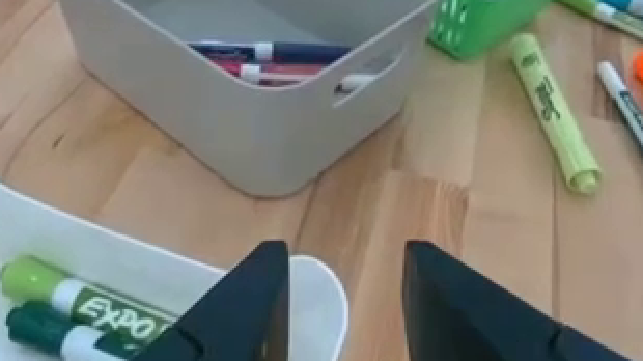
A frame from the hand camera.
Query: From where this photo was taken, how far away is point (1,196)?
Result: Looks like 0.272 m.
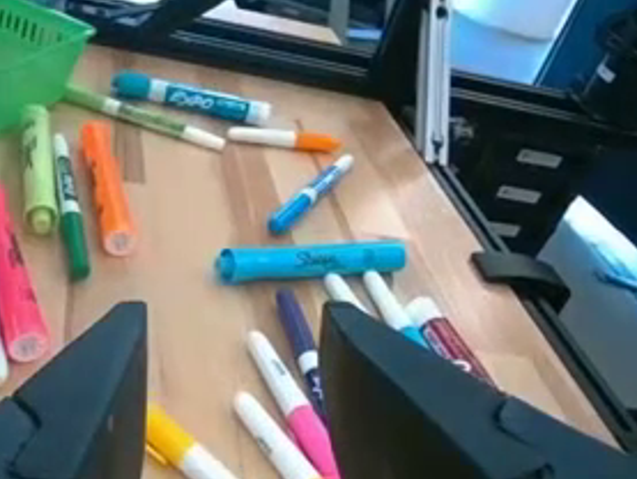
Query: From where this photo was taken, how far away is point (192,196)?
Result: Looks like 0.457 m.
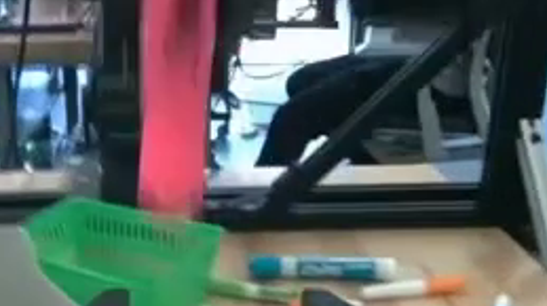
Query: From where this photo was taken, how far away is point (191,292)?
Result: Looks like 0.505 m.
